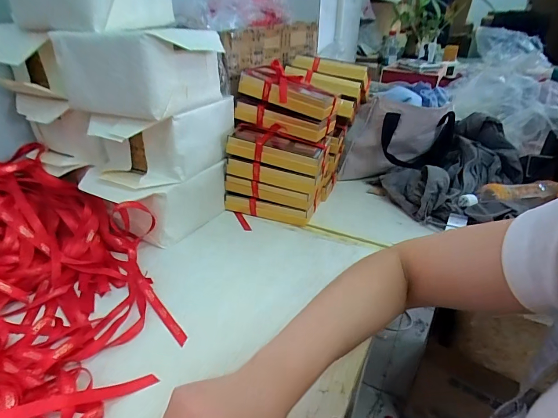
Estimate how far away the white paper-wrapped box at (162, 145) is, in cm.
59.1
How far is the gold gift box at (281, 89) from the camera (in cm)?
64.3
